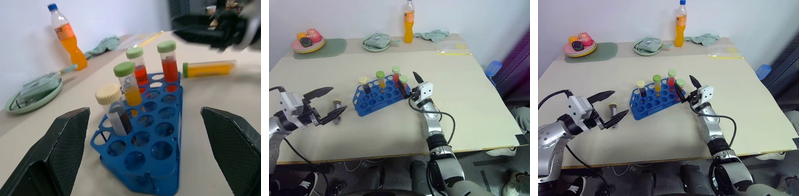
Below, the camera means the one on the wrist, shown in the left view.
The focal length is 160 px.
Tell me the width of the yellow tube at (209, 68) in the real world.
[1] 1.7 centimeters [2] 3.3 centimeters
[2] 3.3 centimeters

Need depth of the yellow tube at (209, 68) from the camera.
[1] 131.6 centimeters [2] 70.8 centimeters [3] 38.1 centimeters [4] 20.5 centimeters
[3] 38.1 centimeters

